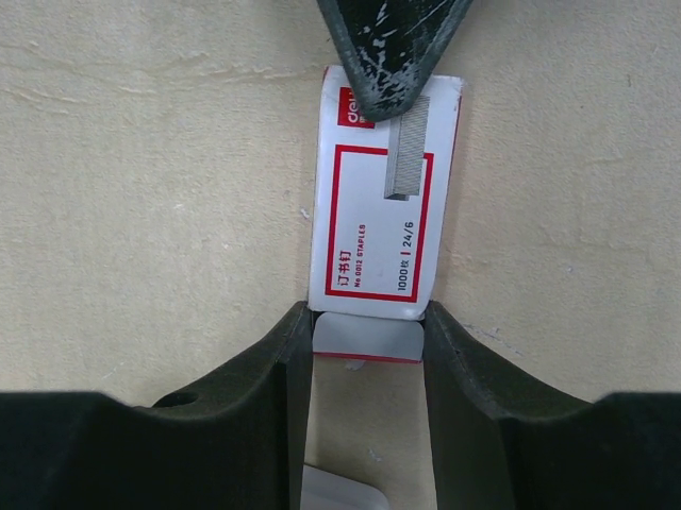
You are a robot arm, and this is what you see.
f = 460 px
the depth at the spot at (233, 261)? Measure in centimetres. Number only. 15.2
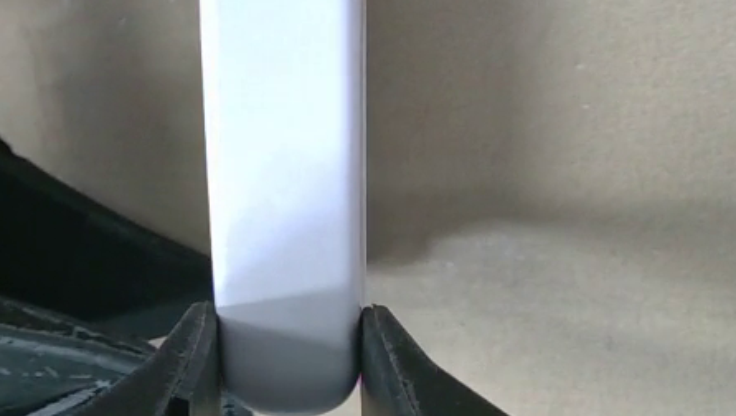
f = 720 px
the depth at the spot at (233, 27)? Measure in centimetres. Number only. 12.2
